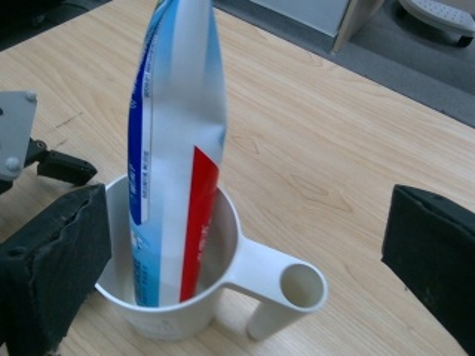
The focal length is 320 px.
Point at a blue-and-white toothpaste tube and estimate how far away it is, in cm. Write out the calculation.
Location: (177, 123)
Endpoints: (129, 151), (221, 155)
Apparent size = sqrt((221 - 129)**2 + (155 - 151)**2) = 92 px
Actual size ~ 4.1 cm
Depth = focal length * actual size / apparent size = 320 * 4.1 / 92 = 14.3 cm
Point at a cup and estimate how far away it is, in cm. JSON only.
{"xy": [247, 267], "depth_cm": 14.3}
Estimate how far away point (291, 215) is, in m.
0.273
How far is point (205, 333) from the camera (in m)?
0.215
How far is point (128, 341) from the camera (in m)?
0.210
